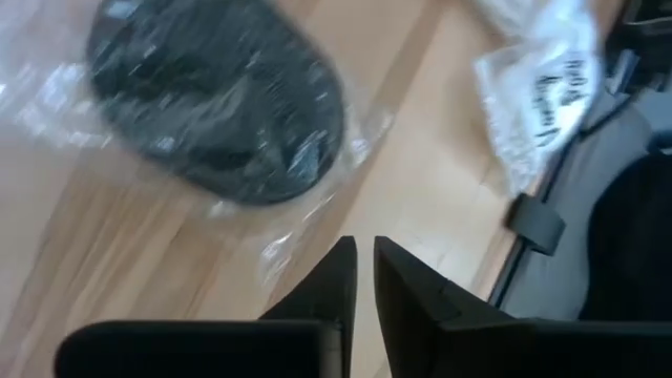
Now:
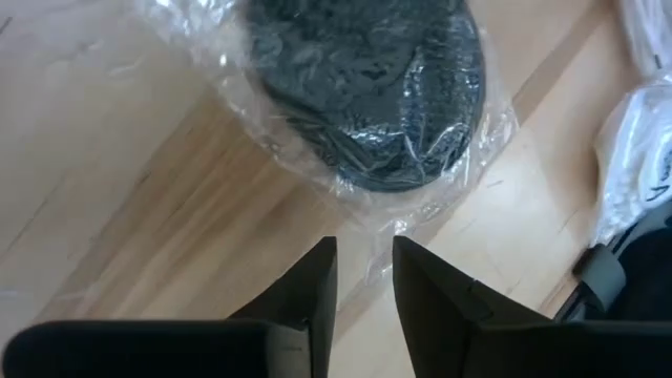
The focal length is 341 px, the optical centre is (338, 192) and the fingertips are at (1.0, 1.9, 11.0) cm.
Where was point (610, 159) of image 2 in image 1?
[491, 120]
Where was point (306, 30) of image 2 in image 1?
[141, 94]
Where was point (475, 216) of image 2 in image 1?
[380, 195]
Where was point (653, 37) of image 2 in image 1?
[498, 5]
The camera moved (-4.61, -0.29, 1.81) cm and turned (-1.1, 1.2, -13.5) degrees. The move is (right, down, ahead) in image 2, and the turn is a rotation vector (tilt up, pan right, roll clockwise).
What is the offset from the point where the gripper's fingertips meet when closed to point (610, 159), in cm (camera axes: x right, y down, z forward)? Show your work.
Same point in image 1: (491, 120)
Lens distortion: small
With the camera's turn undone = (491, 120) rotated by (1.1, -1.2, 13.5) degrees = (496, 151)
Disparity in x = 496 − 610 = -114 px
Pixels from centre = 496 − 338 = 158 px
Depth = (focal length × move right − pixels from centre × move ahead) ÷ disparity = (341 × (-4.61) − 158 × 1.81) ÷ (-114) = (-1572.01 − 285.98) ÷ (-114) = -1857.99 ÷ (-114) = 16.3 cm
Right of the camera ≈ 13.2 cm
Down from the camera ≈ -1.6 cm
Offset = (right, down, depth) − fingertips = (13.2, -1.6, 16.3) − (1.0, 1.9, 11.0) = (12.2, -3.5, 5.3) cm
If I closed now, would that point be between the fingertips? no
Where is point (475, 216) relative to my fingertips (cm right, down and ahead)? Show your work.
Same point in image 1: (380, 195)
Lens distortion: small
With the camera's turn undone = (380, 195) rotated by (1.1, -1.2, 13.5) degrees = (372, 197)
Disparity in x = 372 − 475 = -103 px
Pixels from centre = 372 − 338 = 34 px
Depth = (focal length × move right − pixels from centre × move ahead) ÷ disparity = (341 × (-4.61) − 34 × 1.81) ÷ (-103) = (-1572.01 − 61.54) ÷ (-103) = -1633.55 ÷ (-103) = 15.9 cm
Right of the camera = (x − centre x) × depth ÷ focal length = (475 − 338) × 15.9 ÷ 341 = 6.4 cm
Down from the camera = (y − centre y) × depth ÷ focal length = (216 − 192) × 15.9 ÷ 341 = 1.1 cm
Offset = (right, down, depth) − fingertips = (6.4, 1.1, 15.9) − (1.0, 1.9, 11.0) = (5.4, -0.8, 4.9) cm
If I closed now, would that point be between the fingertips? no
